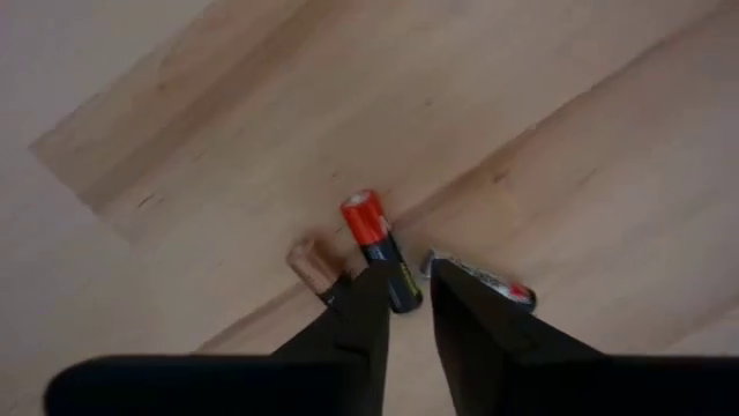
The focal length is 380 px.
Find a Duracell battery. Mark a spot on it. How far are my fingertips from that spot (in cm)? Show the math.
Where the fingertips would meet: pixel (406, 276), depth ≈ 11.0 cm
Duracell battery: pixel (316, 266), depth ≈ 14.1 cm
Forward = object depth − fingertip depth = 14.1 − 11.0 = 3.1 cm
Right of the fingertips ≈ -3.1 cm
Down from the fingertips ≈ 0.2 cm
Total distance = √(forward² + right² + down²) = √(3.1² + (-3.1)² + 0.2²) = 4.4 cm
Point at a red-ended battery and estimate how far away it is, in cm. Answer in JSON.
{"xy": [363, 212], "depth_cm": 13.0}
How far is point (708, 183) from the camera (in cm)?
15.6
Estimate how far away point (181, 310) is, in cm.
14.7
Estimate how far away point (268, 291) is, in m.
0.148
